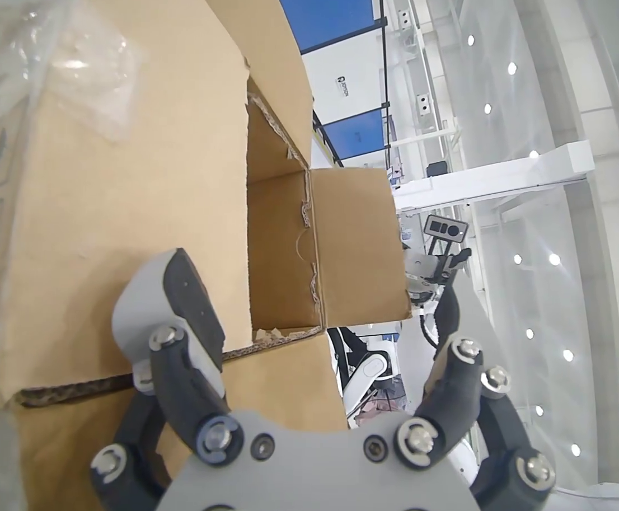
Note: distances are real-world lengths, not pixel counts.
Measured point to point, the spot at x=384, y=219 and the spot at x=183, y=226 are 12 inches apart.
From the viewpoint of this photo, the spot at x=384, y=219 is 15 inches away.
Of the spot at x=245, y=366 and the spot at x=184, y=338, nearest the camera position is the spot at x=184, y=338.
The distance between the camera and the spot at x=324, y=33 comes out to 96 inches.
The distance between the lens and the spot at x=292, y=324 is 14 inches.
